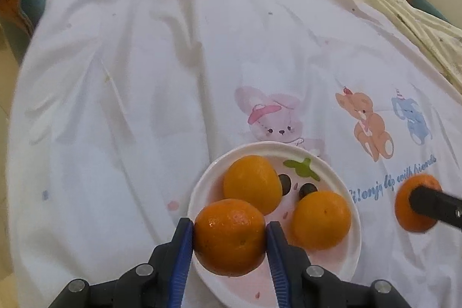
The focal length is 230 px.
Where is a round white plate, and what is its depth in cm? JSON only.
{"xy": [249, 294], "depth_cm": 20.0}
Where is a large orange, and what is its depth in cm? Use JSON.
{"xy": [228, 228], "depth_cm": 11.0}
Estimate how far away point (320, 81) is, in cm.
34.5
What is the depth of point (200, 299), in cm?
19.2
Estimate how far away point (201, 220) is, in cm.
11.7
